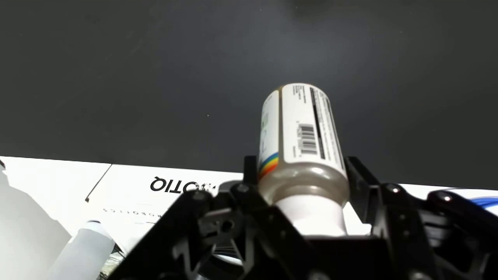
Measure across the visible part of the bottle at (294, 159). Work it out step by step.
True size ~ 4.4 cm
Edges: (258, 159), (342, 159)
Apparent size = 342 - 258 = 84 px
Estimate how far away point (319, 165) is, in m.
0.14
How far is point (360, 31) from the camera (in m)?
0.32
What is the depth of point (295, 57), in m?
0.35
